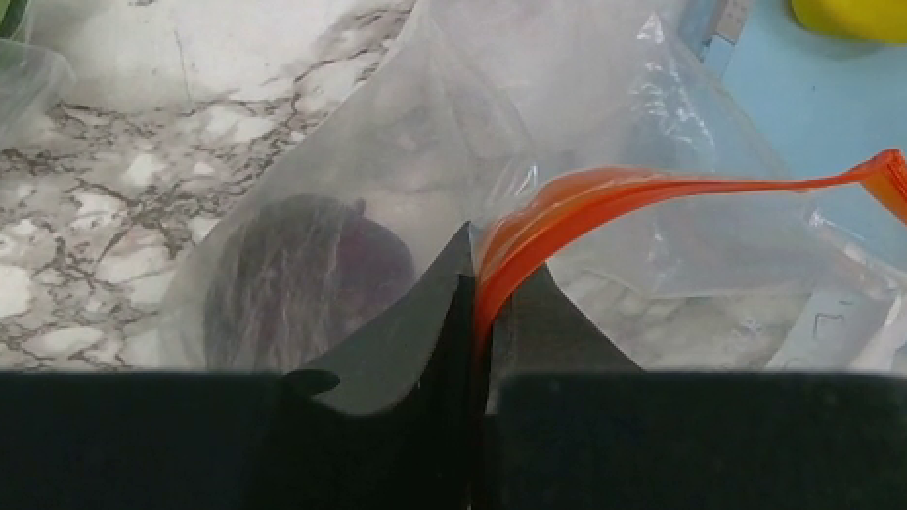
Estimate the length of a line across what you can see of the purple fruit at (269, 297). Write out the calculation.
True size ≈ 8.7 cm
Edges: (204, 345), (374, 223)
Size in the image = √((374 − 204)² + (345 − 223)²) = 209 px
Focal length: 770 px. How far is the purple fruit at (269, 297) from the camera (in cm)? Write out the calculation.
Depth = focal length × true size / size in the image = 770 × 8.7 / 209 = 32.1 cm
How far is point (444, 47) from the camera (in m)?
0.37
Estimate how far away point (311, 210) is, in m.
0.34
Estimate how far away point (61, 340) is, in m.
0.30
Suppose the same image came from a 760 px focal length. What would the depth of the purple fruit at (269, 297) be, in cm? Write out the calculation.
Depth = focal length × true size / size in the image = 760 × 8.7 / 209 = 31.6 cm
